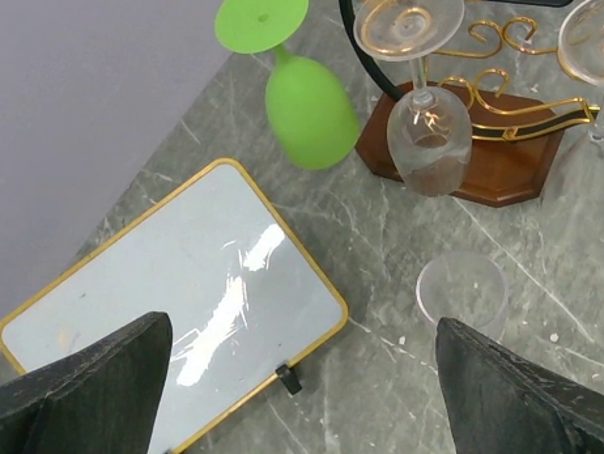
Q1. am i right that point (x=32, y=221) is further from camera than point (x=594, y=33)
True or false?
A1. true

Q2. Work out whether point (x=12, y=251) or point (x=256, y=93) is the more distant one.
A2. point (x=256, y=93)

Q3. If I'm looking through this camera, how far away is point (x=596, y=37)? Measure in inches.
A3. 11.2 in

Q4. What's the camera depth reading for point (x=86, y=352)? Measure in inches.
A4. 4.3 in

